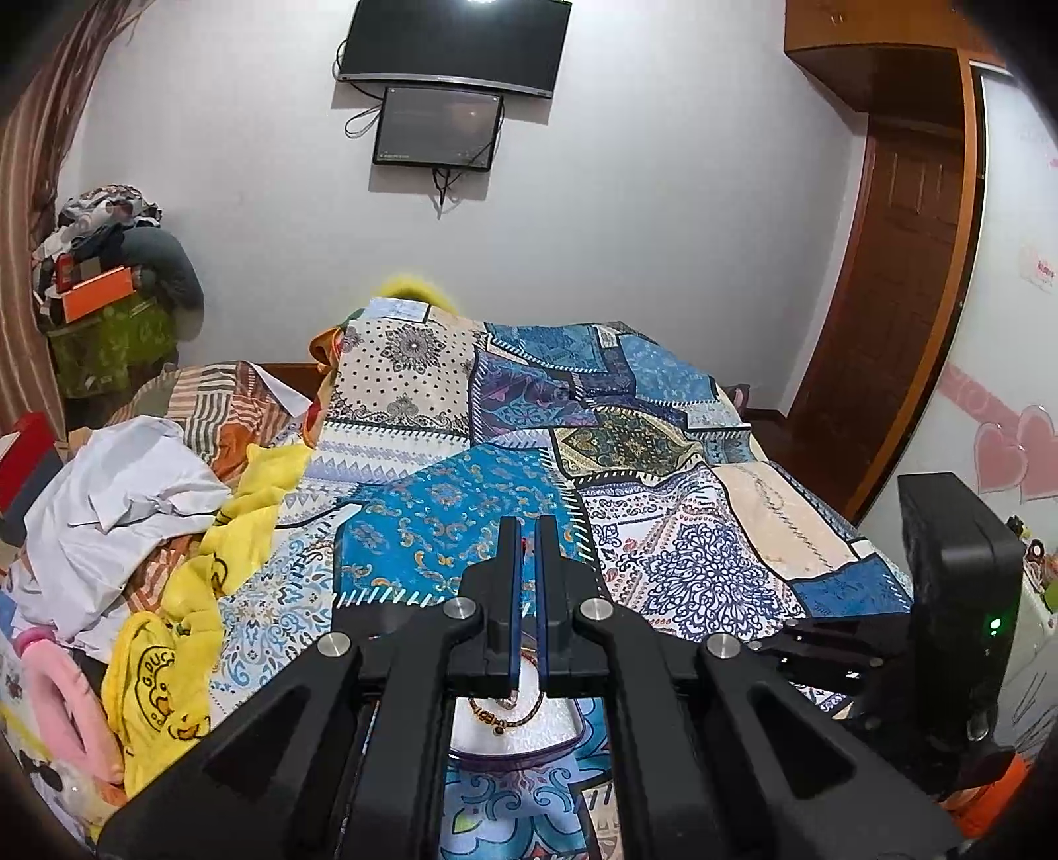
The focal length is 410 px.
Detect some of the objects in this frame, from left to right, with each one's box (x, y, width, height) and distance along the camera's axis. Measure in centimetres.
1. patchwork bedspread: [211, 300, 700, 560], 58.5 cm
2. small black monitor: [374, 86, 129, 85], 101.4 cm

